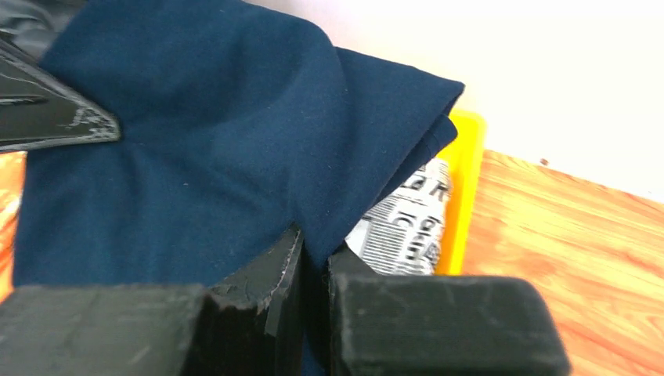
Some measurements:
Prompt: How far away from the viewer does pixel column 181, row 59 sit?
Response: 175 millimetres

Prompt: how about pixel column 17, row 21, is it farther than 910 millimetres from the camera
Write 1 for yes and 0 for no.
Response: 0

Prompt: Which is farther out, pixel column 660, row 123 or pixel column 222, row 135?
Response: Pixel column 660, row 123

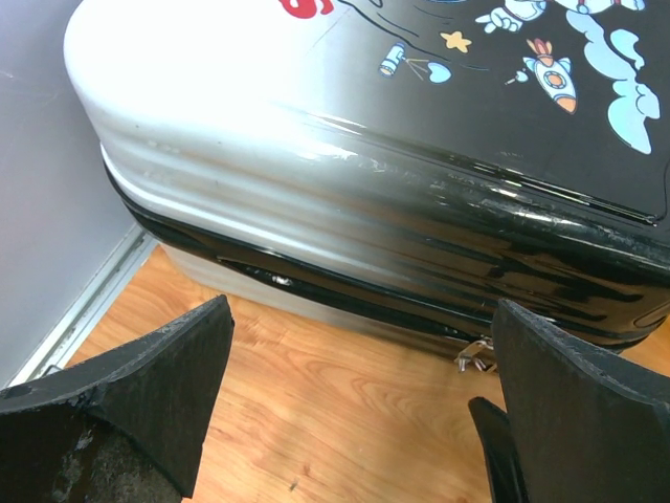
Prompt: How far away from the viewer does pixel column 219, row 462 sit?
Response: 361 millimetres

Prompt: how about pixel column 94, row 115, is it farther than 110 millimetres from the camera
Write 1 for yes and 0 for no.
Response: 1

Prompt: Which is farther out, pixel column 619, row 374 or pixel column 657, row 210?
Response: Pixel column 657, row 210

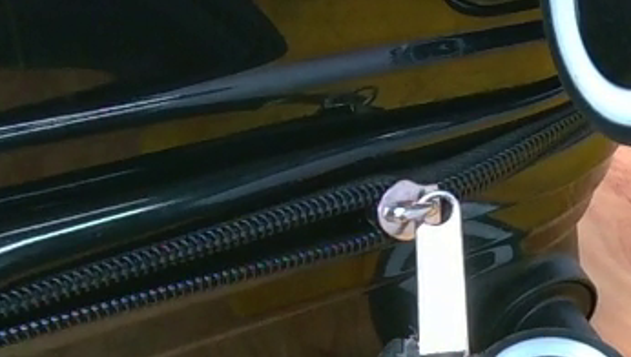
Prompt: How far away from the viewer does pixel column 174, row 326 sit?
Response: 182 millimetres

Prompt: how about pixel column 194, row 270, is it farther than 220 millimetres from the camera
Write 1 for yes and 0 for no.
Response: 0

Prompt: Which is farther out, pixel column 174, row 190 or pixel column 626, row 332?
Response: Pixel column 626, row 332

